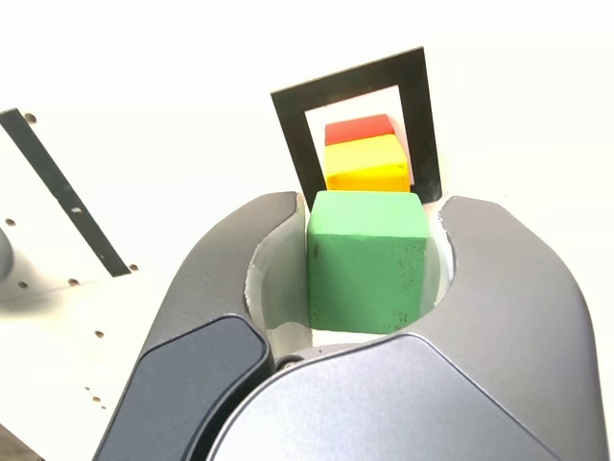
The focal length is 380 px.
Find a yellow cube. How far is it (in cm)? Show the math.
Pixel: (371, 163)
Edges: (324, 161), (408, 163)
Size in the image = sqrt((408 - 324)^2 + (163 - 161)^2) = 84 px
Physical size: about 4.2 cm
Distance = focal length * physical size / size in the image = 380 * 4.2 / 84 = 19.0 cm
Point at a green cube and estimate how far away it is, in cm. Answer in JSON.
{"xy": [367, 237], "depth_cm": 10.7}
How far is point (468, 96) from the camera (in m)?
0.234
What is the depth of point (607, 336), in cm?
33.2
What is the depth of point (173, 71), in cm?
23.8
